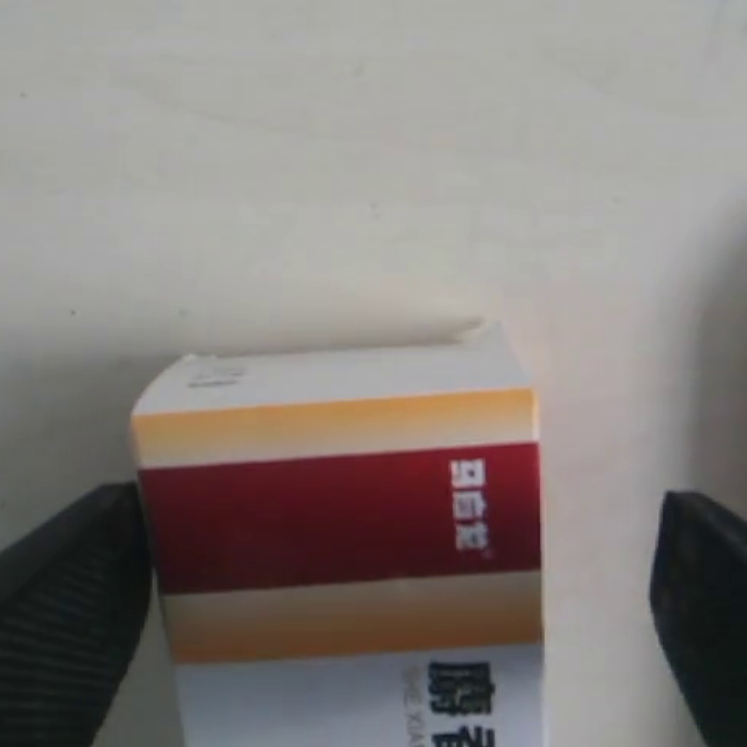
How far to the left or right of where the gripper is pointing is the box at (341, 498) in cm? left 1.0 centimetres
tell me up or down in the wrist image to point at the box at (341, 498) up
